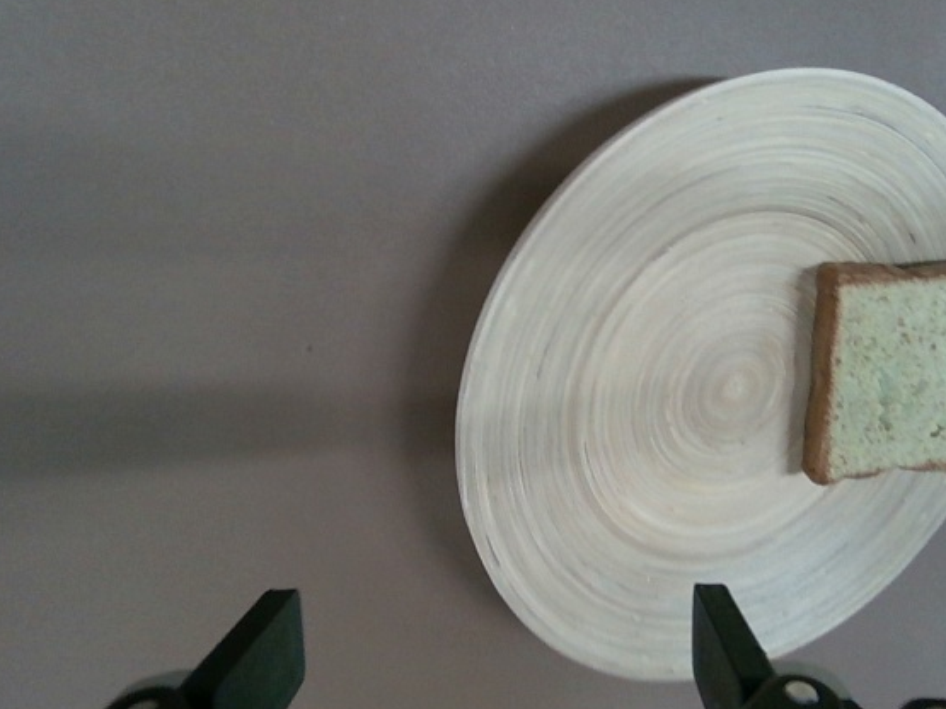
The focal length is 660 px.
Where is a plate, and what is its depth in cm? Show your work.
Pixel: (674, 396)
Endpoints: (663, 680), (790, 70)
Span in pixels = √((790 − 663)² + (680 − 70)²) = 623 px
Real span ≈ 29.8 cm
Depth = focal length × real span ÷ span in pixels = 660 × 29.8 ÷ 623 = 31.6 cm
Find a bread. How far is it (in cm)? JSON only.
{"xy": [938, 370], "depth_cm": 32.5}
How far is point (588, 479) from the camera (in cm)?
31.1
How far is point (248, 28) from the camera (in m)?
0.23
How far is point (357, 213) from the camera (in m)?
0.26
